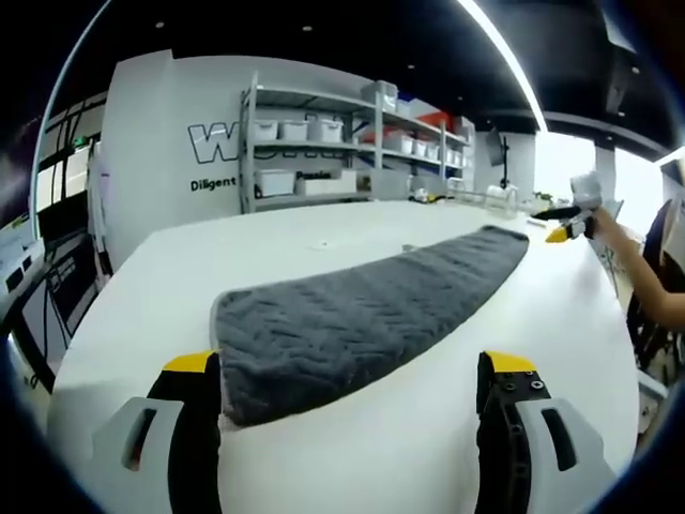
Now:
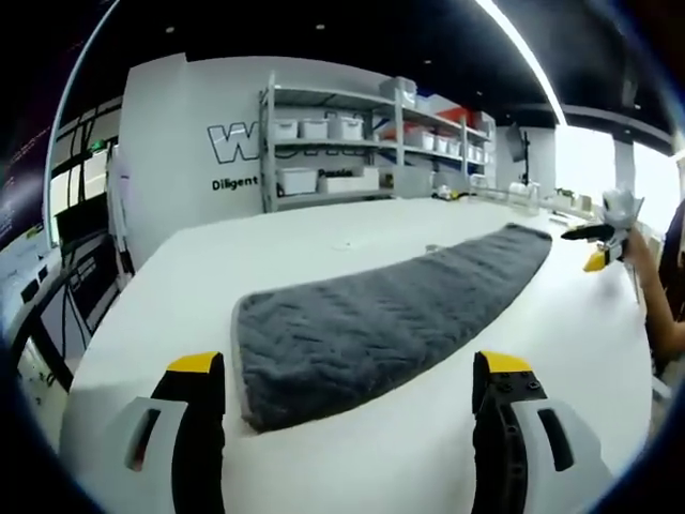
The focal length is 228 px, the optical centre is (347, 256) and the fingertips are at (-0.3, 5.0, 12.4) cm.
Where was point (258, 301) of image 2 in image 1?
[237, 299]
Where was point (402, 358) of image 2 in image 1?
[380, 351]
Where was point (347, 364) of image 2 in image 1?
[325, 358]
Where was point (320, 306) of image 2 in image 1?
[298, 303]
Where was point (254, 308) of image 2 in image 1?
[232, 305]
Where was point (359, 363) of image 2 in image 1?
[337, 357]
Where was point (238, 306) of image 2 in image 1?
[216, 304]
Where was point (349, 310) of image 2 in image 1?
[326, 306]
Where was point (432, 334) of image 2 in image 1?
[410, 329]
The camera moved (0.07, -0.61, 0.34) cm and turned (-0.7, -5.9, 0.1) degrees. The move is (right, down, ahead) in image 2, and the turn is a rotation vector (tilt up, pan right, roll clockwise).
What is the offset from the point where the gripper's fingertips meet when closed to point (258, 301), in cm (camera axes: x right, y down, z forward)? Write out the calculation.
Same point in image 1: (237, 299)
Lens distortion: small
Corrected for the turn = (237, 299) rotated by (0.7, 5.9, -0.1) degrees = (265, 295)
Parallax in x = 265 - 258 = 7 px, too small to triangulate
Estimated depth: about 23.2 cm
Right of the camera: about -9.7 cm
Down from the camera: about 4.9 cm
Offset = (right, down, depth) - fingertips = (-9.7, 4.9, 23.2) - (-0.3, 5.0, 12.4) = (-9.4, -0.1, 10.8) cm
Would the fingertips close on that exact spot? no
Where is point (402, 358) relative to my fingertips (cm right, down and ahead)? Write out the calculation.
Same point in image 1: (380, 351)
Lens distortion: small
Corrected for the turn = (380, 351) rotated by (0.7, 5.9, -0.1) degrees = (404, 350)
Parallax in y = 350 - 358 = -8 px, too small to triangulate
Estimated depth: about 15.8 cm
Right of the camera: about 4.2 cm
Down from the camera: about 7.7 cm
Offset = (right, down, depth) - fingertips = (4.2, 7.7, 15.8) - (-0.3, 5.0, 12.4) = (4.5, 2.7, 3.4) cm
Would the fingertips close on that exact spot? no
